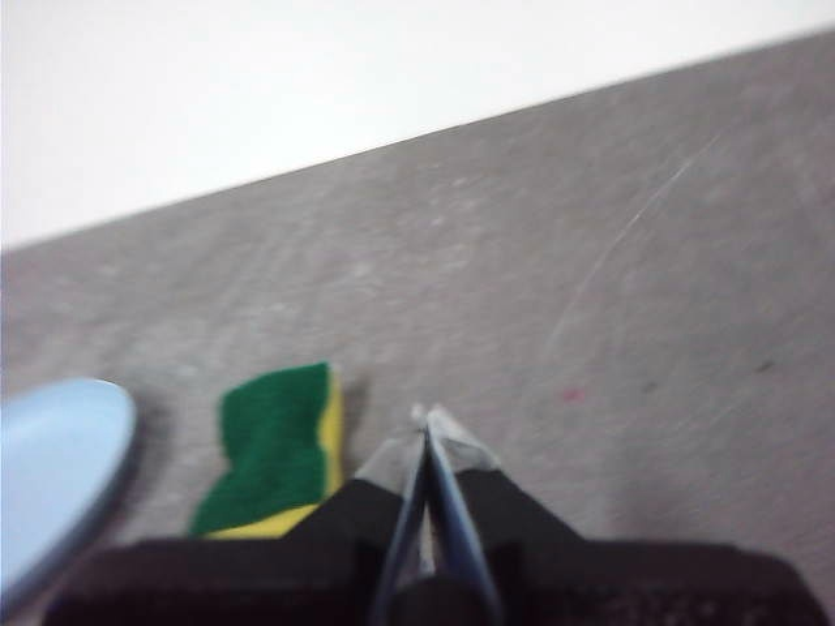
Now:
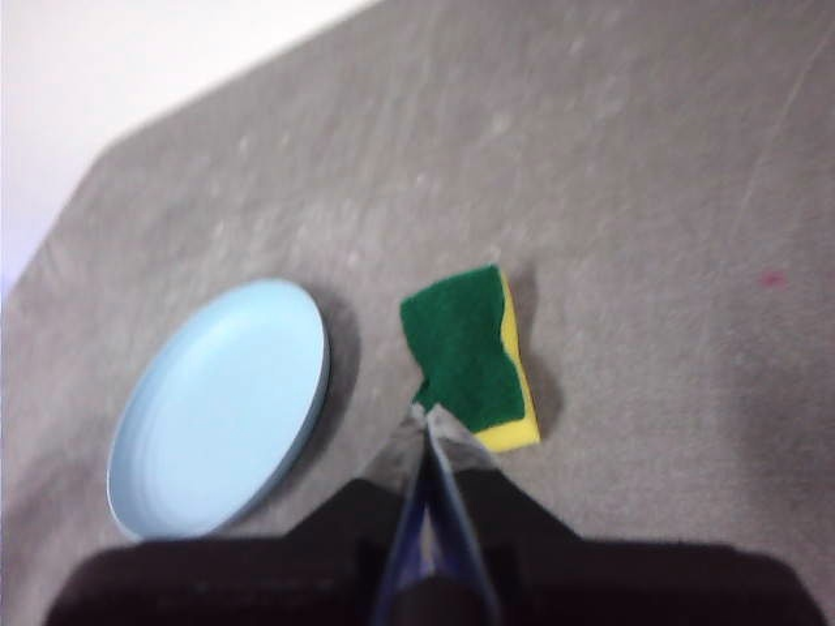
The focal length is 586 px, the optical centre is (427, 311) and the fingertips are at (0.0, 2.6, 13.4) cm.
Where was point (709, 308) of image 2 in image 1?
[517, 416]
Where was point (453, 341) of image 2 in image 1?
[268, 427]
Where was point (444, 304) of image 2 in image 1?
[267, 394]
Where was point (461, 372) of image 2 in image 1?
[268, 456]
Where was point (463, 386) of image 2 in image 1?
[267, 470]
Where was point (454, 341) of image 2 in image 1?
[269, 428]
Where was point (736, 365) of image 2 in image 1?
[538, 463]
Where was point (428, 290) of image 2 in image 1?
[254, 381]
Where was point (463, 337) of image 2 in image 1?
[279, 424]
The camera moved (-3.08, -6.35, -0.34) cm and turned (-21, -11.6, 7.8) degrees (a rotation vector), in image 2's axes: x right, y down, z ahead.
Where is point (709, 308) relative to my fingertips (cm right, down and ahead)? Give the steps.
Same point in image 1: (517, 416)
Lens distortion: small
Corrected for the turn = (517, 416) rotated by (21, 11.6, -7.8) degrees = (645, 176)
Disparity in y = 176 - 308 = -132 px
Pixels from centre = 176 - 311 = -135 px
Depth = (focal length * move down - pixels from centre * move ahead) / disparity = (586 * (-6.35) - (-135) * (-0.34)) / (-132) = (-3721.1 - 45.9) / (-132) = -3767 / (-132) = 28.5 cm
Right of the camera ~ 13.6 cm
Down from the camera ~ -0.1 cm
Offset = (right, down, depth) - fingertips = (13.6, -0.1, 28.5) - (0.0, 2.6, 13.4) = (13.6, -2.7, 15.1) cm
Would the fingertips close on that exact spot? no
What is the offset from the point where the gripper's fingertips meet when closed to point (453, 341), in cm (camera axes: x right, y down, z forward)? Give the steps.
Same point in image 1: (268, 427)
Lens distortion: small
Corrected for the turn = (268, 427) rotated by (21, 11.6, -7.8) degrees = (394, 221)
Disparity in y = 221 - 341 = -120 px
Pixels from centre = 221 - 311 = -90 px
Depth = (focal length * move down - pixels from centre * move ahead) / disparity = (586 * (-6.35) - (-90) * (-0.34)) / (-120) = (-3721.1 - 30.6) / (-120) = -3751.7 / (-120) = 31.3 cm
Right of the camera = (x - centre x) * depth / focal length = (453 - 427) * 31.3 / 586 = 1.4 cm
Down from the camera = (y - centre y) * depth / focal length = (341 - 311) * 31.3 / 586 = 1.6 cm
Offset = (right, down, depth) - fingertips = (1.4, 1.6, 31.3) - (0.0, 2.6, 13.4) = (1.4, -1.0, 17.9) cm
Would the fingertips close on that exact spot? no
